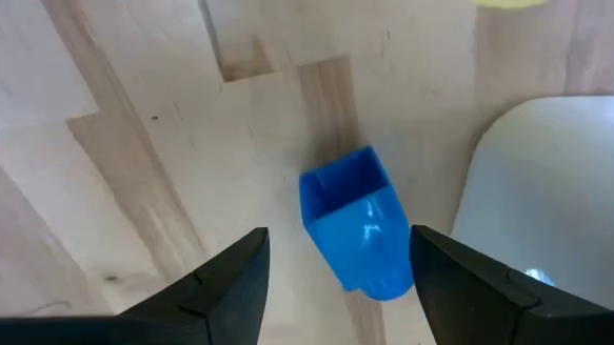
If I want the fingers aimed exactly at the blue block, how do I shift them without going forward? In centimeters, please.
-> Right 0.3cm, up 0.5cm.
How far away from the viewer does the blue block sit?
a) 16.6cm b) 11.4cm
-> b
